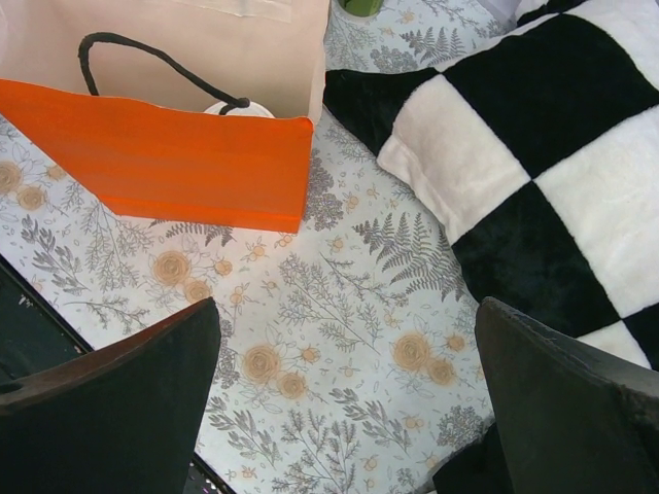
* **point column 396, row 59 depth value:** 62 cm
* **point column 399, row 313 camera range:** 53 cm
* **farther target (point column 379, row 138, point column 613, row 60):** point column 379, row 138
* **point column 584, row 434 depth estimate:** 8 cm
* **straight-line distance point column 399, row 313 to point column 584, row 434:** 45 cm
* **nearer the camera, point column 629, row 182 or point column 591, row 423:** point column 591, row 423
